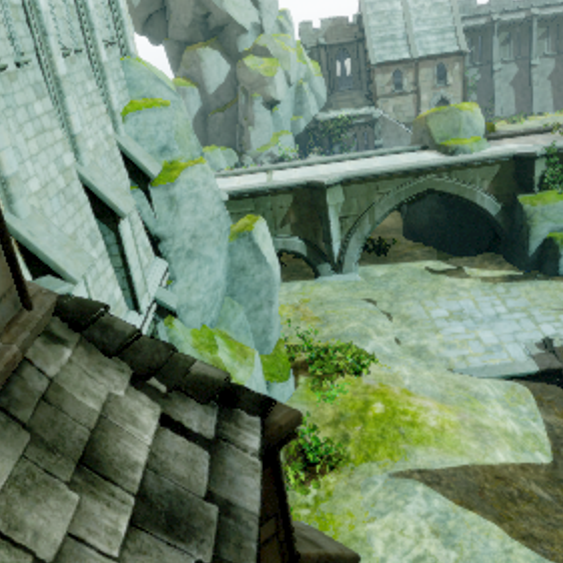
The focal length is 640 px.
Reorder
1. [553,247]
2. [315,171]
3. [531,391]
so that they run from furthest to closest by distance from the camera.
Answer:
[315,171], [553,247], [531,391]

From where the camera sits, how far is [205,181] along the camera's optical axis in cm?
1727

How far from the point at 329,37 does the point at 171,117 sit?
48.0 meters

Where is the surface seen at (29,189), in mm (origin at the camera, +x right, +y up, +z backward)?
(-4096, 1510, -10602)

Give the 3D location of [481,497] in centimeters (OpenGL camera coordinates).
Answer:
(508, -544, -1602)

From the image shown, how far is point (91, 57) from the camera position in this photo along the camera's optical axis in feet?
49.2

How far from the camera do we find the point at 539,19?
2364 inches

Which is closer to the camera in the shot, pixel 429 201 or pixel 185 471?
pixel 185 471

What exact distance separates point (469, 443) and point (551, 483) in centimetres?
238

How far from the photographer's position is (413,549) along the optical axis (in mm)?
14708

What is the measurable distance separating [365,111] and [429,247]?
1107 inches

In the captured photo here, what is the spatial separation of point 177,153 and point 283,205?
12.0 metres

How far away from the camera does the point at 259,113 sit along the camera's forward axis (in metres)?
55.2

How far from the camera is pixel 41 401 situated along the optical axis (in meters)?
3.39

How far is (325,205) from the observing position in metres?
28.7

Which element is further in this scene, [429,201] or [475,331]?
[429,201]

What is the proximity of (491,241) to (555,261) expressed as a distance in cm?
401

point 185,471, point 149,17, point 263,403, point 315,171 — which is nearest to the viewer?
point 185,471

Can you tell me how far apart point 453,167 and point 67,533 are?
27697 millimetres

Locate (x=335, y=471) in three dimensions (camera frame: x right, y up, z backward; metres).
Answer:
(1.46, -5.02, -16.92)

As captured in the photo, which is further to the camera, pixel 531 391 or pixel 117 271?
pixel 531 391

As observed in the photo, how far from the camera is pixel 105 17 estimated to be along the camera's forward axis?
16820 millimetres

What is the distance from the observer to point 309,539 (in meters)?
5.80
